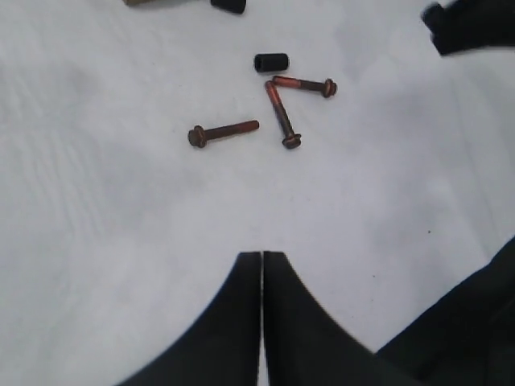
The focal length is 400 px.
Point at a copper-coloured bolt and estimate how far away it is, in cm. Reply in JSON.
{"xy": [327, 88], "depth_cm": 42.6}
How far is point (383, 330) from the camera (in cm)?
38.5
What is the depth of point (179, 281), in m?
0.315
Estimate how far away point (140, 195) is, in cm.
32.1
